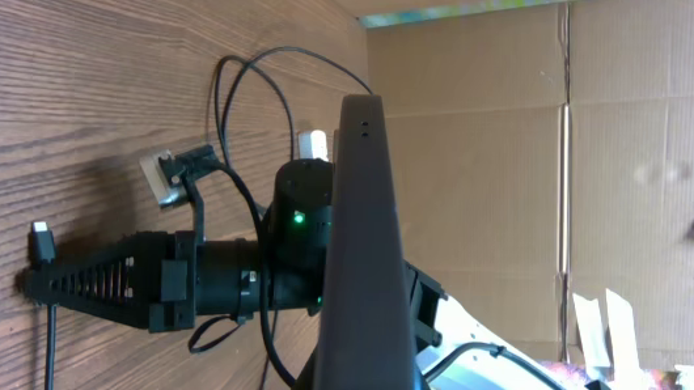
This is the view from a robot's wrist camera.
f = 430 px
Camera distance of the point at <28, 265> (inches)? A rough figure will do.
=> Roughly 12 inches.
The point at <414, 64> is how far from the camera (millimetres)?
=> Roughly 1012 millimetres.
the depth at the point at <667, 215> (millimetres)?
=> Roughly 855 millimetres.
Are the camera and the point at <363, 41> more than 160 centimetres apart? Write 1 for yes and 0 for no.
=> 0
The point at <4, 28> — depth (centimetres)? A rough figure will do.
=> Roughly 29 centimetres.
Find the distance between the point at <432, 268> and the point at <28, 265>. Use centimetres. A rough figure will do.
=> Roughly 87 centimetres.
